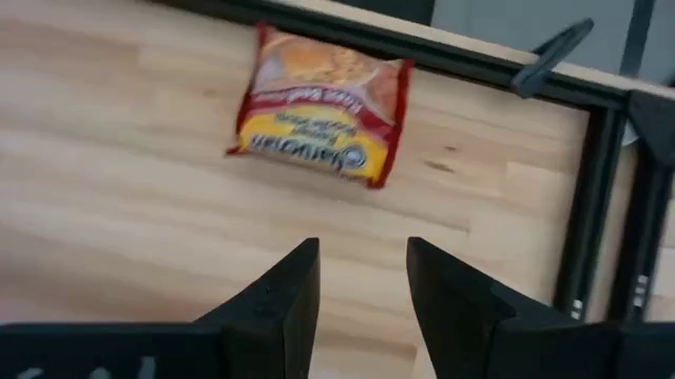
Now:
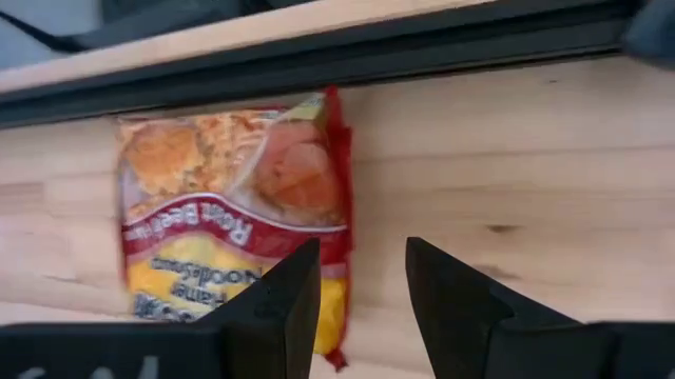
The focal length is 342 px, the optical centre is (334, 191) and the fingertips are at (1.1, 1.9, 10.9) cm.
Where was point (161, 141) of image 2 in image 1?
[308, 50]
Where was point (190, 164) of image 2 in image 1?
[323, 68]
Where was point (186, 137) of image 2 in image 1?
[324, 53]
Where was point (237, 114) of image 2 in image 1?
[358, 53]
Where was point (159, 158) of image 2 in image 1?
[302, 58]
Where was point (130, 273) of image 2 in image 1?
[248, 122]
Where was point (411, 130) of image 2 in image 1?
[426, 94]
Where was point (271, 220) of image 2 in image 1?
[373, 105]
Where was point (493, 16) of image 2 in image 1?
[472, 56]
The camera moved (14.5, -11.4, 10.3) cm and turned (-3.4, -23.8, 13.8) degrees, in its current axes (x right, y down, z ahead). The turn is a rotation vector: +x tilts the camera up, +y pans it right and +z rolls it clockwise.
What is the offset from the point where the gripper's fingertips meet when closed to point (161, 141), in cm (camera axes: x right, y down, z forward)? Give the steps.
Match in image 1: (308, 50)
Lens distortion: small
With the camera's turn undone = (308, 50) rotated by (3.4, 23.8, -13.8) degrees = (416, 13)
Disparity in x = 416 - 161 = 255 px
Pixels from centre = 416 - 334 = 82 px
Depth = (focal length × move right - pixels from centre × move ahead) / disparity = (342 × 14.5 - 82 × 10.3) / 255 = (4959 - 844.6) / 255 = 4114.4 / 255 = 16.1 cm
Right of the camera = (x - centre x) × depth / focal length = (161 - 334) × 16.1 / 342 = -8.1 cm
Down from the camera = (y - centre y) × depth / focal length = (141 - 191) × 16.1 / 342 = -2.4 cm
From the fingertips = (right, down, depth) - fingertips = (-8.1, -2.4, 16.1) - (1.1, 1.9, 10.9) = (-9.2, -4.3, 5.2) cm
Between the fingers? no
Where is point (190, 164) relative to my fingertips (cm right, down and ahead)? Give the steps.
Match in image 1: (323, 68)
Lens distortion: small
With the camera's turn undone = (323, 68) rotated by (3.4, 23.8, -13.8) degrees = (436, 25)
Disparity in x = 436 - 190 = 246 px
Pixels from centre = 436 - 334 = 102 px
Depth = (focal length × move right - pixels from centre × move ahead) / disparity = (342 × 14.5 - 102 × 10.3) / 246 = (4959 - 1050.6) / 246 = 3908.4 / 246 = 15.9 cm
Right of the camera = (x - centre x) × depth / focal length = (190 - 334) × 15.9 / 342 = -6.7 cm
Down from the camera = (y - centre y) × depth / focal length = (164 - 191) × 15.9 / 342 = -1.3 cm
From the fingertips = (right, down, depth) - fingertips = (-6.7, -1.3, 15.9) - (1.1, 1.9, 10.9) = (-7.8, -3.2, 5.0) cm
Between the fingers? no
